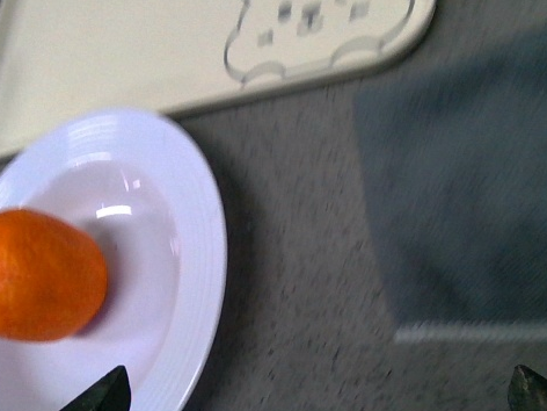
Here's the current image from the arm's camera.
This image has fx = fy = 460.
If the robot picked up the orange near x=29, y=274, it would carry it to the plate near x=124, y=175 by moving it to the right in the frame.
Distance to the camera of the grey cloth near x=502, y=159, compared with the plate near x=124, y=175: closer.
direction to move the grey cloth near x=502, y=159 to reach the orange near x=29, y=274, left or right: left
